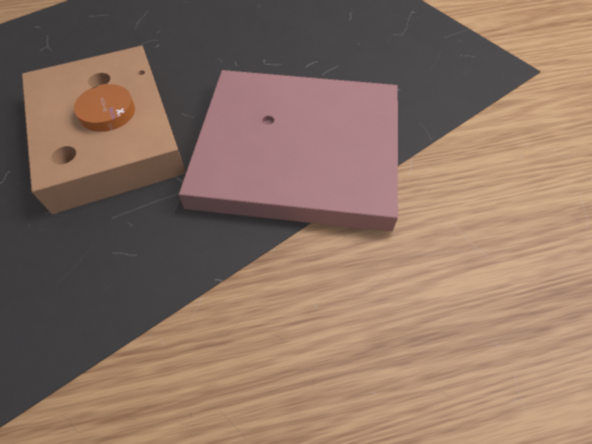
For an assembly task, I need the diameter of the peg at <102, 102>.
Roughly 44mm

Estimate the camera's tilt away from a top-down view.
Roughly 32°

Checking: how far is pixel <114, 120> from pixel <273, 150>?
Roughly 124mm

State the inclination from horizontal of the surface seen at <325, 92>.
Roughly 0°

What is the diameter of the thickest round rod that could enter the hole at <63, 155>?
Roughly 18mm

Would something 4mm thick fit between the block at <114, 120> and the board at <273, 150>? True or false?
True

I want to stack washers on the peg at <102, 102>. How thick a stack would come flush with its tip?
Roughly 10mm

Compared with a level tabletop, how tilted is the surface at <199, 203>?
Roughly 90°

